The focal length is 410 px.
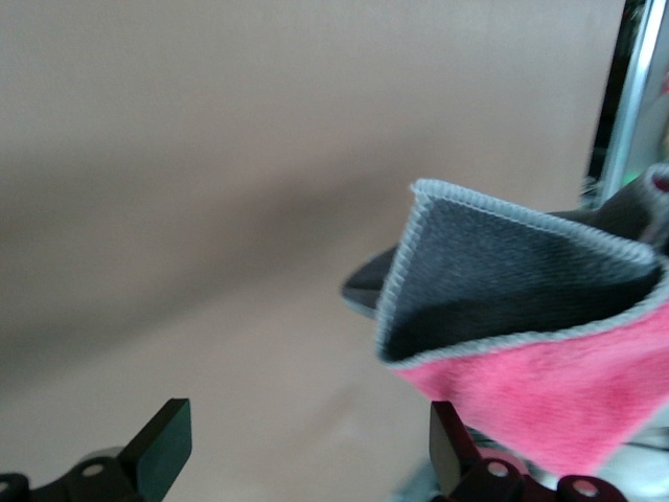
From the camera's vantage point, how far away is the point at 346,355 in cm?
54.9

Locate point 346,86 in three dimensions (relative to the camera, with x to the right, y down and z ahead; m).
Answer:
(0.009, -0.174, 0.416)

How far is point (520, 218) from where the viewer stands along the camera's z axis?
17.7 centimetres

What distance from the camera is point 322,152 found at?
1.375 feet

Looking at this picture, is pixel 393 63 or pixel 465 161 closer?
pixel 393 63

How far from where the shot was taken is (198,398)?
0.393 m

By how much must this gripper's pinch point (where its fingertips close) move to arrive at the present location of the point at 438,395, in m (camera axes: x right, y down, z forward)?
(0.059, 0.005, 0.029)

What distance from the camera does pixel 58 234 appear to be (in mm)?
264

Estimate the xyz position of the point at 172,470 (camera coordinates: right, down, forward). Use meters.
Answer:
(-0.055, 0.071, 0.133)

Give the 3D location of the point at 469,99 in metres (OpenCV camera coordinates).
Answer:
(0.190, -0.223, 0.578)

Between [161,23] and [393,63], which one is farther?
[393,63]

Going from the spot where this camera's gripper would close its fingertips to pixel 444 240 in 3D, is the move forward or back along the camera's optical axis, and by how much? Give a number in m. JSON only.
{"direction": "forward", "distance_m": 0.021}

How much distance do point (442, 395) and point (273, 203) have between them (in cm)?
25.9

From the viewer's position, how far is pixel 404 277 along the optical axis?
191 millimetres

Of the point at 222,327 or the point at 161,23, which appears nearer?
the point at 161,23

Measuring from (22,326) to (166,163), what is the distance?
0.146m

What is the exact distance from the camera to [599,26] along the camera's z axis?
840 millimetres

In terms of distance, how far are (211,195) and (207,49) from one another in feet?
0.366

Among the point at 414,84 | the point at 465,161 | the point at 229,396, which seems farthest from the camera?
the point at 465,161

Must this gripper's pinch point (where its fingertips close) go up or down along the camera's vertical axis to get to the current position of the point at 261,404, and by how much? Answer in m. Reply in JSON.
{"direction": "down", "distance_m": 0.107}

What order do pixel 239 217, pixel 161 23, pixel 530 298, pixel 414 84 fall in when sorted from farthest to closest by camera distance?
1. pixel 414 84
2. pixel 239 217
3. pixel 161 23
4. pixel 530 298

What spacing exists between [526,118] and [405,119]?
1.146 ft

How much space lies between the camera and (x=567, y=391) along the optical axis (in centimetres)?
18.2

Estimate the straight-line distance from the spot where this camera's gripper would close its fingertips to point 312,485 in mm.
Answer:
482

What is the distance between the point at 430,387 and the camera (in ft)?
0.631

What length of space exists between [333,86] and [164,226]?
0.215 meters

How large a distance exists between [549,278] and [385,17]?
0.361 metres
